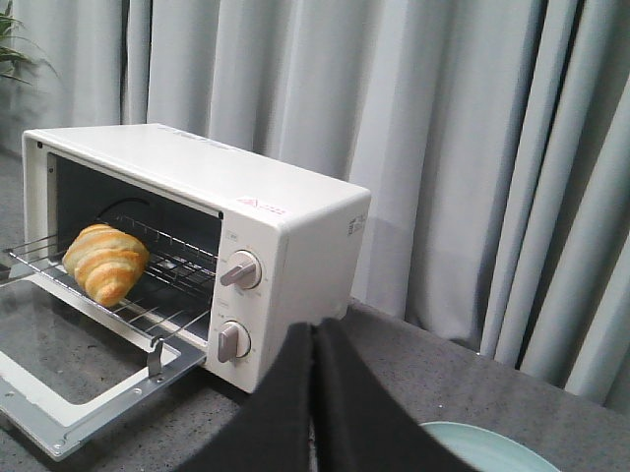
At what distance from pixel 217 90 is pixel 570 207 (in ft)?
1.753

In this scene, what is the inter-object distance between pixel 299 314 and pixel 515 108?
0.360 meters

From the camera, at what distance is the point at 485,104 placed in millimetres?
612

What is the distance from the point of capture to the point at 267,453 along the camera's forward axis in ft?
0.210

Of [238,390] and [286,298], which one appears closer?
[286,298]

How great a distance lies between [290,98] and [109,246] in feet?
1.164

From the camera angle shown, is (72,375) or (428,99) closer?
(72,375)

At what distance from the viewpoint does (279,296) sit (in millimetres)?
450

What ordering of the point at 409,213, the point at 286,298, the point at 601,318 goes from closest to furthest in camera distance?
the point at 286,298, the point at 601,318, the point at 409,213

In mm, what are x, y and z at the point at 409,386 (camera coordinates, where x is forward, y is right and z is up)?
(573, 107, -191)

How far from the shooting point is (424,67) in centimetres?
63.4

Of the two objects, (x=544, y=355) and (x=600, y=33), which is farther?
(x=544, y=355)

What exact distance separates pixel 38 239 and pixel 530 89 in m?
0.620

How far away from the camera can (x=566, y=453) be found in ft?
1.678

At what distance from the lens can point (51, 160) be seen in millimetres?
563

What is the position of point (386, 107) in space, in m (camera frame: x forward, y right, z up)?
(0.657, 0.092, 0.161)

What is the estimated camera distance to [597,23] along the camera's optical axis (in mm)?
531

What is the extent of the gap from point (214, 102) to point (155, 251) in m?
0.259

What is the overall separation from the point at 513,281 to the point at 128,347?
18.87 inches

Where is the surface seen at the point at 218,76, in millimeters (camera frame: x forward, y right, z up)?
(758, -158, 234)

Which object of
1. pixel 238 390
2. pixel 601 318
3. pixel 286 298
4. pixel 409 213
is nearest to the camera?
pixel 286 298

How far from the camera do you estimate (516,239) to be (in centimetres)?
62.0

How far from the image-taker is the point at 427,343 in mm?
668
